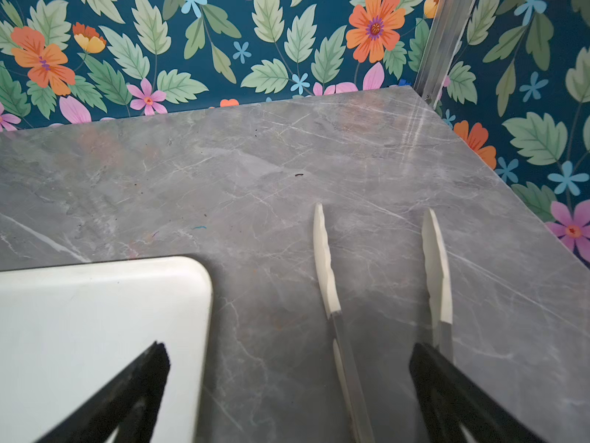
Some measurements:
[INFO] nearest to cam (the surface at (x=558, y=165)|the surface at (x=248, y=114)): The surface at (x=558, y=165)
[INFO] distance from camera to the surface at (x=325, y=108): 14.5 inches
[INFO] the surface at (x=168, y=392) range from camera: 6.1 inches
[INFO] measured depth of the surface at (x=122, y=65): 14.2 inches
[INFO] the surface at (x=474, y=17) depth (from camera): 13.5 inches
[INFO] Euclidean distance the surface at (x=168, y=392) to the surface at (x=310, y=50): 16.9 inches
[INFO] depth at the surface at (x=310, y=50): 15.0 inches
